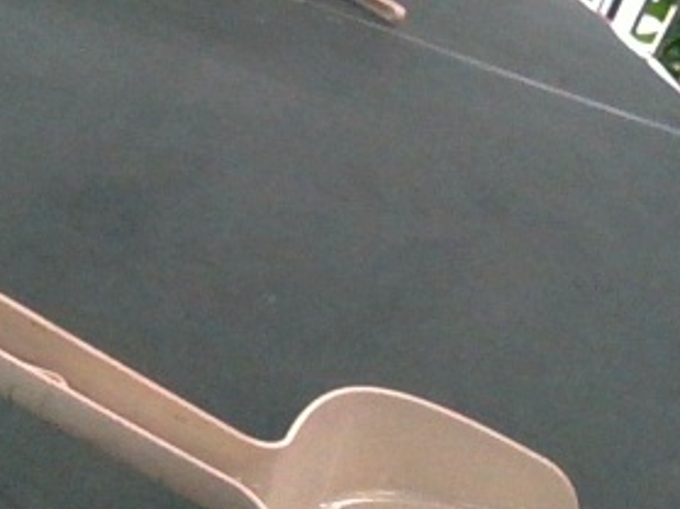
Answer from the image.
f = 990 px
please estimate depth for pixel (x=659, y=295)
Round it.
I'd estimate 89 centimeters.
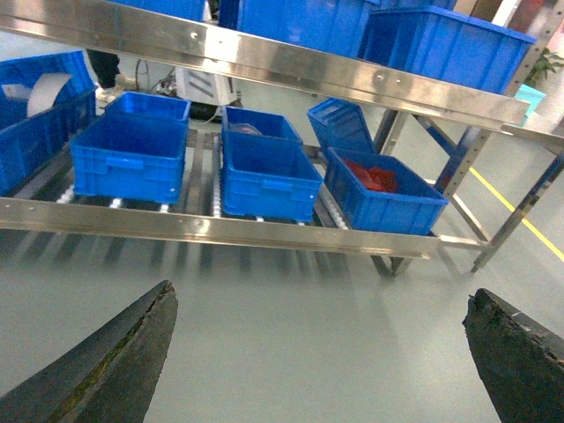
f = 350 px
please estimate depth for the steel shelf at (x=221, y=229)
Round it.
I'd estimate 113 centimeters.
